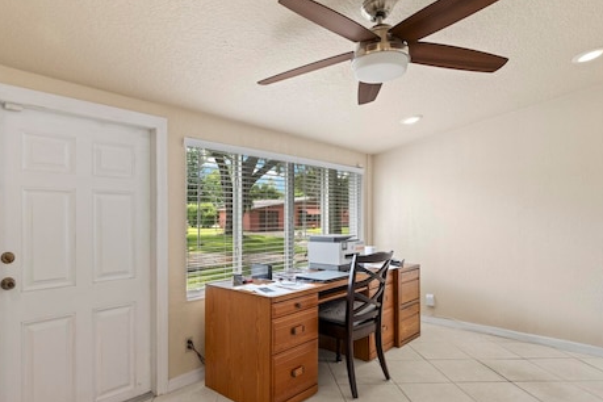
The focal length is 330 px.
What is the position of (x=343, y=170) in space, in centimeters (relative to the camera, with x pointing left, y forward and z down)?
(-49, 422, -36)

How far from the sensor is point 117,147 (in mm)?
2164

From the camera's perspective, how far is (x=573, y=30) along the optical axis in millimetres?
2269

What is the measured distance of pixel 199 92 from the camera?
7.45ft

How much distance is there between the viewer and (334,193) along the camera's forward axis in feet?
13.6

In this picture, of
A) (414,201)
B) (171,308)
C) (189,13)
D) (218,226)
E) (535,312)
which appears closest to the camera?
(189,13)

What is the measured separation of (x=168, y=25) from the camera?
1594 mm

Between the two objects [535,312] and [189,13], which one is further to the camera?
[535,312]

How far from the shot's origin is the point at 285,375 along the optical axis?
2.10m

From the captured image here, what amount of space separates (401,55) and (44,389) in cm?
260

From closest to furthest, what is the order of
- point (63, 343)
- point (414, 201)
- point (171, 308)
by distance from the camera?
point (63, 343) → point (171, 308) → point (414, 201)

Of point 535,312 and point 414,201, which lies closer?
point 535,312

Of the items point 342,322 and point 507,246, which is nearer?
point 342,322

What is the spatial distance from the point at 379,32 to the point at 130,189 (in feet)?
5.87

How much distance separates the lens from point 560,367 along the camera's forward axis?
9.63 feet

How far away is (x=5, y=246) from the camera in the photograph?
1.65m

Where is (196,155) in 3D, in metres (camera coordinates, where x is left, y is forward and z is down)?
(0.85, 2.59, -0.35)

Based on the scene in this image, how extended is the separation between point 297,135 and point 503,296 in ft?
8.98

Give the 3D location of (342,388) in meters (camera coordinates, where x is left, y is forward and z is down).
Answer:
(-0.29, 2.42, 1.40)

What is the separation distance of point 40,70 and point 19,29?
38cm

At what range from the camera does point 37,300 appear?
5.74 feet

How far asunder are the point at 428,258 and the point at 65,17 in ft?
13.3

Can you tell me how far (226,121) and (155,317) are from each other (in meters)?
1.67
